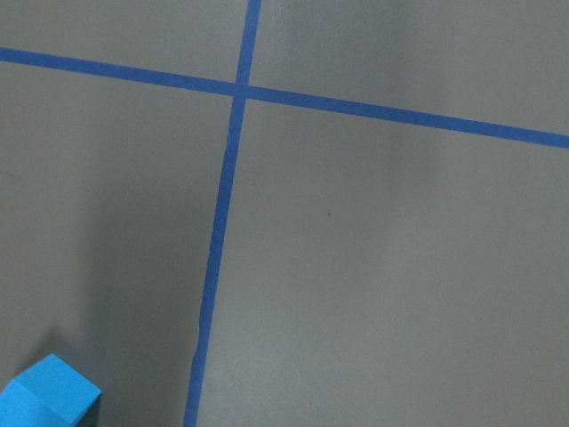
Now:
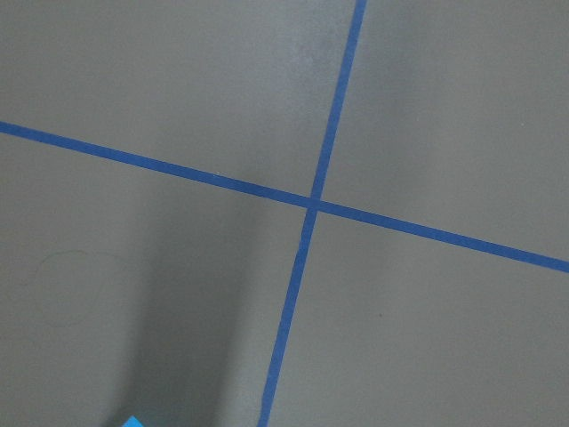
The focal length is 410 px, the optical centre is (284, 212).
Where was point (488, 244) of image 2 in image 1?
[449, 120]
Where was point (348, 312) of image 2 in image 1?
[290, 213]
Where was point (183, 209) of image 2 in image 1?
[84, 110]
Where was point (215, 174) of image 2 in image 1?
[118, 65]
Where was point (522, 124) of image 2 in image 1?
out of view
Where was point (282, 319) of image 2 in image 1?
[214, 228]
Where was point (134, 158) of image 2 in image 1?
[18, 54]
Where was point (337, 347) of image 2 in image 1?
[281, 254]
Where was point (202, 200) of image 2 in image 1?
[105, 97]
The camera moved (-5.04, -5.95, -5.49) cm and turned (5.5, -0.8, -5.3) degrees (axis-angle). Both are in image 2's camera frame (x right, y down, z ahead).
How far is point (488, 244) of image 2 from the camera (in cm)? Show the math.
Match in image 1: (449, 120)
Lens distortion: small
Corrected for the turn = (449, 120) rotated by (-5.5, 0.8, 5.3) degrees = (459, 176)
Parallax in y = 176 − 244 = -68 px
Pixels from centre = 176 − 212 = -36 px
Depth = (focal length × move down − pixels from centre × move ahead) / parallax = (410 × (-5.95) − (-36) × (-5.49)) / (-68) = (-2439.5 − 197.64) / (-68) = -2637.14 / (-68) = 38.8 cm
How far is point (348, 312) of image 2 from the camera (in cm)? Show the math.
Match in image 1: (290, 213)
Lens distortion: small
Corrected for the turn = (290, 213) rotated by (-5.5, 0.8, 5.3) degrees = (294, 253)
Parallax in y = 253 − 312 = -59 px
Pixels from centre = 253 − 212 = 41 px
Depth = (focal length × move down − pixels from centre × move ahead) / parallax = (410 × (-5.95) − 41 × (-5.49)) / (-59) = (-2439.5 − (-225.09)) / (-59) = -2214.41 / (-59) = 37.5 cm
